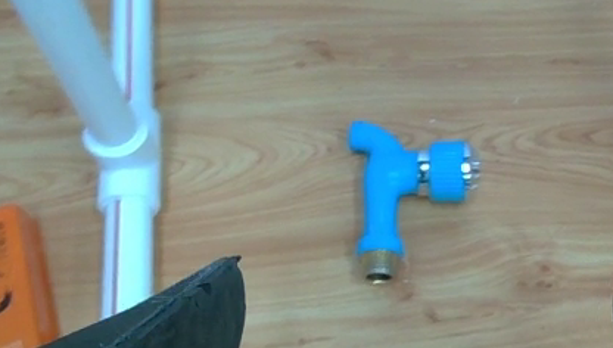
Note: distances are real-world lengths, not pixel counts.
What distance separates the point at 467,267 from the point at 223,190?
0.525 feet

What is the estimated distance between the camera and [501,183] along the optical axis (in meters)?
0.408

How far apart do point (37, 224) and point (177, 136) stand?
3.77 inches

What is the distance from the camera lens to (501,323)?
0.361m

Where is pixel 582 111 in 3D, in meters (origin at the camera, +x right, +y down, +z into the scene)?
(0.198, -0.046, 0.433)

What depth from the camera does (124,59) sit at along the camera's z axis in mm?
436

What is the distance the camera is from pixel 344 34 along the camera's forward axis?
0.476m

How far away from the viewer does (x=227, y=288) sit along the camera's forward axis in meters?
0.140

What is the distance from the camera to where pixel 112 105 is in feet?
1.157

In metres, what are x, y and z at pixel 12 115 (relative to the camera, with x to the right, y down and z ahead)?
(-0.184, -0.037, 0.452)

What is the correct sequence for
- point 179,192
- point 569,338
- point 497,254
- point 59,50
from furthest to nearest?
point 179,192
point 497,254
point 569,338
point 59,50

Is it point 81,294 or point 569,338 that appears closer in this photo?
point 569,338

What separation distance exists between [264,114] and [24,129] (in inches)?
5.88

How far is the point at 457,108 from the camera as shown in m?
0.438

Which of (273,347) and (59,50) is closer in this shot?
(59,50)

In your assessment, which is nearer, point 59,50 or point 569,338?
point 59,50

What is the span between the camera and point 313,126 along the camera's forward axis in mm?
437

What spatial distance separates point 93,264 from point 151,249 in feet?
0.135

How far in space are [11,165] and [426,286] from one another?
26.6 cm

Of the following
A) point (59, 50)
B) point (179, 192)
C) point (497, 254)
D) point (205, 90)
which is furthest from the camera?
point (205, 90)

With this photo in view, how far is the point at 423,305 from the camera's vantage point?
1.214 feet

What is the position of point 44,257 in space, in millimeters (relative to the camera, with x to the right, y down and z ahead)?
(-146, 48, 397)

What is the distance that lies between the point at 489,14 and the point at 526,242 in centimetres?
19.4
